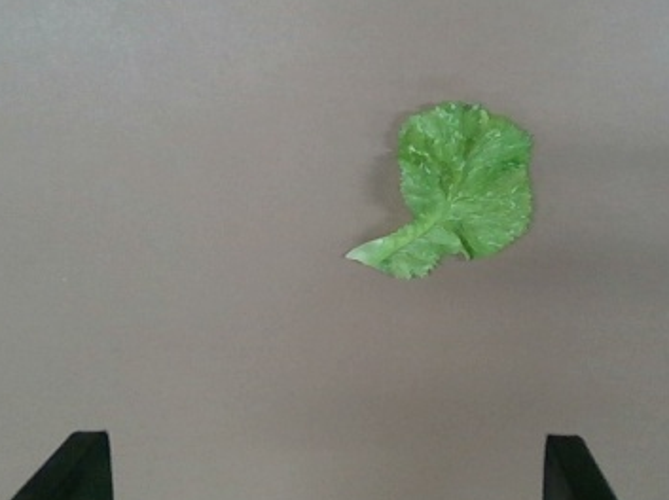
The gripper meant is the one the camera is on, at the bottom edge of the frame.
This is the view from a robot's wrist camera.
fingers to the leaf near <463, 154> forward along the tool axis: 0.432 m.
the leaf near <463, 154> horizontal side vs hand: Right.
